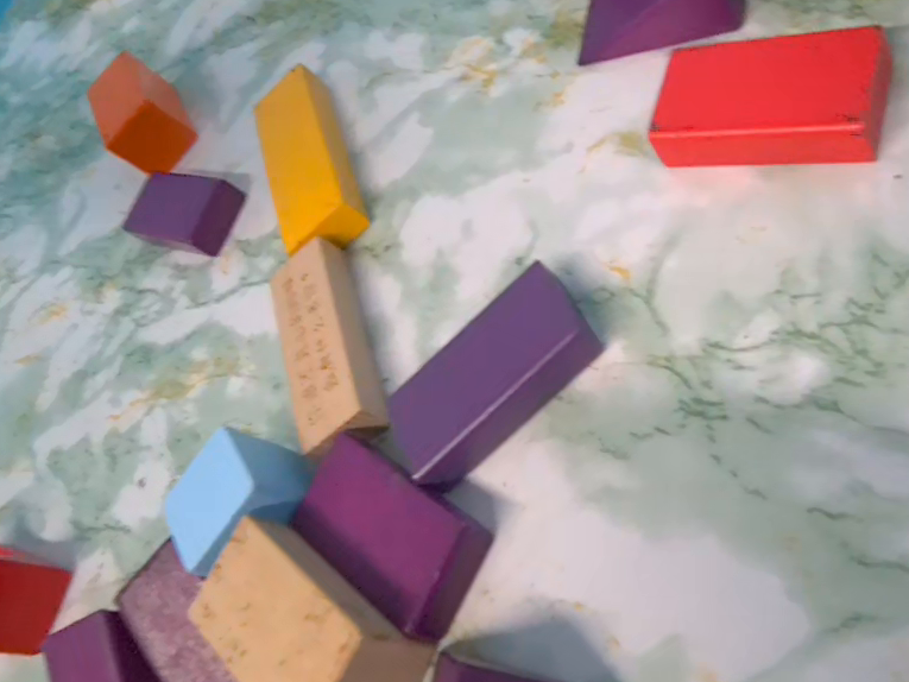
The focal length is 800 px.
Moving the purple brick at pixel (515,357) over to the red block at pixel (776,99) requires a horizontal shift in the frame to the right.
Moving the purple bar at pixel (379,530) over to the red block at pixel (776,99) requires a horizontal shift in the frame to the right.
the on-screen vertical direction for getting the purple brick at pixel (515,357) to the red block at pixel (776,99) is up
For the red block at pixel (776,99) versus the purple bar in the camera frame, the vertical direction is up.
